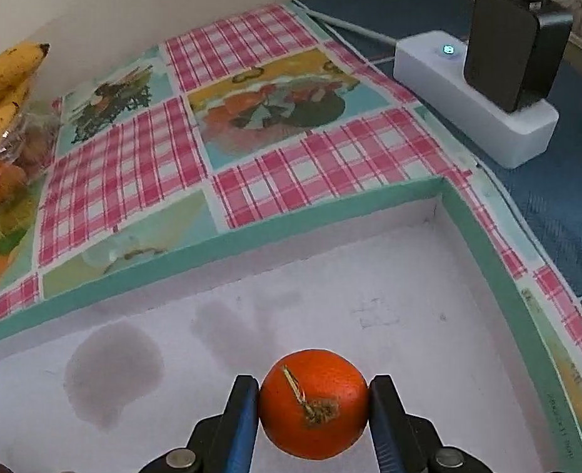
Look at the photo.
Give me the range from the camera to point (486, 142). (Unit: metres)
0.197 meters
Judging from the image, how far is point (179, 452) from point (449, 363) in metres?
0.111 meters
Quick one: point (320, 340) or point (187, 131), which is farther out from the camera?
point (187, 131)
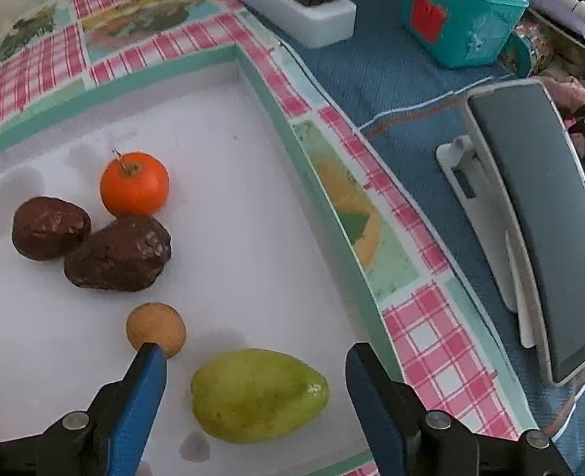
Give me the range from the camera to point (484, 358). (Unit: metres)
0.159 meters
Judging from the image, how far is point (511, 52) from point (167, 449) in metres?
0.383 meters
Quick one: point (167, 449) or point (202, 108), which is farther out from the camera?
point (202, 108)
